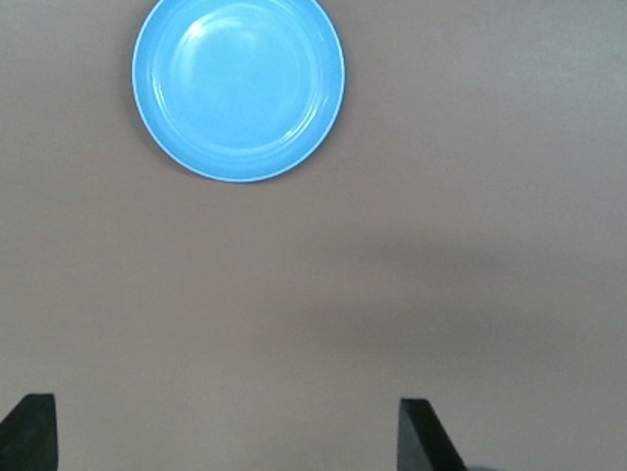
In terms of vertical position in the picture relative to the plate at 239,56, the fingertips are further down.
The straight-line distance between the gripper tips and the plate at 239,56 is 44.0 centimetres.
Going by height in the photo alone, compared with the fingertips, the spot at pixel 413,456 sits lower.
